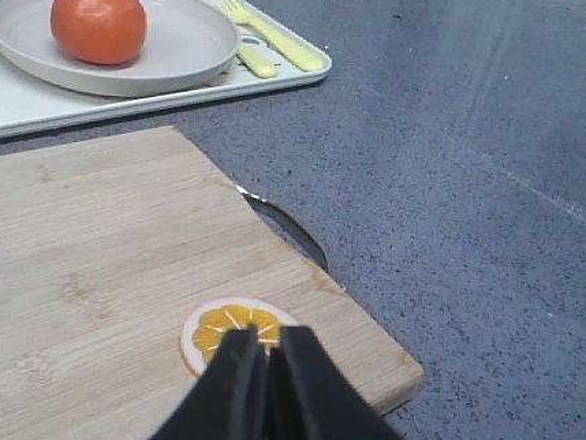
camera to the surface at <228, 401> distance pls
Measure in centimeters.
~9.3 cm
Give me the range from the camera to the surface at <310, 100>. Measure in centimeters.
~55.0 cm
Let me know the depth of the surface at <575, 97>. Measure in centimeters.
~64.4 cm
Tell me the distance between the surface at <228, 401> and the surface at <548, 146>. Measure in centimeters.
~51.3 cm
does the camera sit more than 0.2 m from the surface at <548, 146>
Yep
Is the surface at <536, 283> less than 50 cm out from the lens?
Yep
